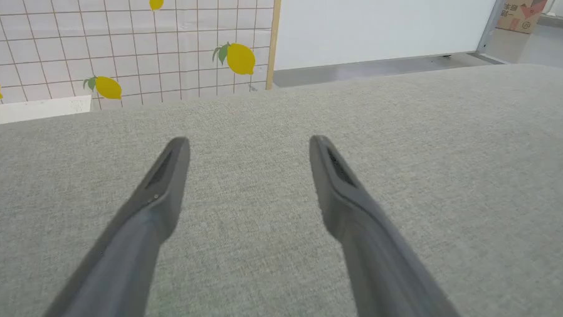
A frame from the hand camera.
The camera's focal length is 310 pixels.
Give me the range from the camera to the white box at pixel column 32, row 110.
About 57.9 centimeters

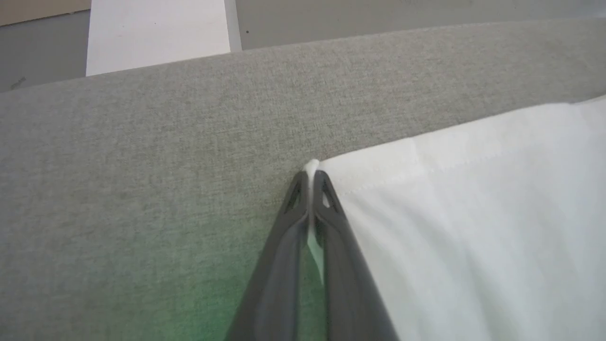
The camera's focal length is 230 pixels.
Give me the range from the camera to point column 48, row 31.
About 49.6 centimeters

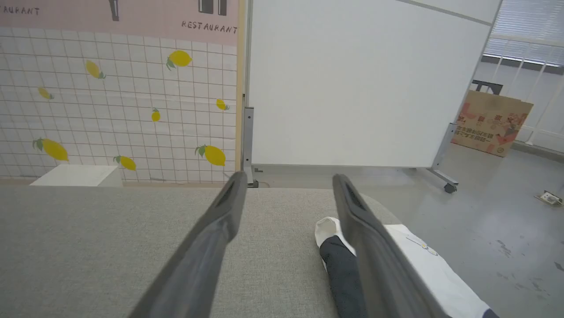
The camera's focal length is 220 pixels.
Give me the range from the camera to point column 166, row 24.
About 66.1 centimeters

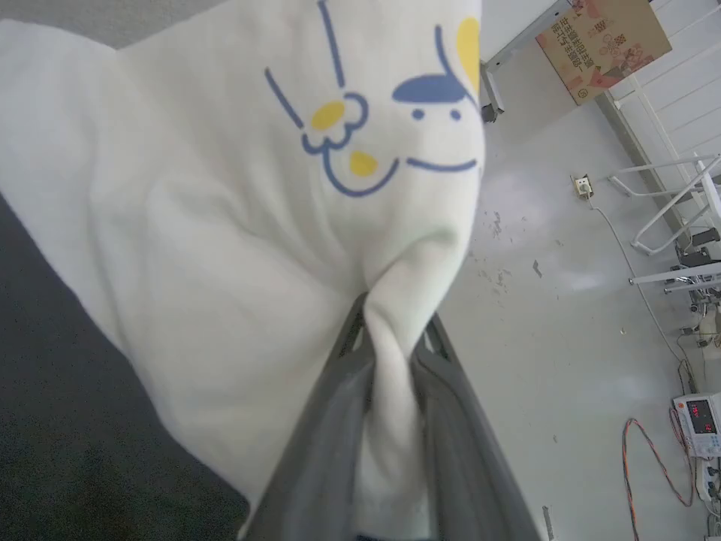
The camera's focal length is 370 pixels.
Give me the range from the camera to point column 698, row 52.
About 204.4 centimeters

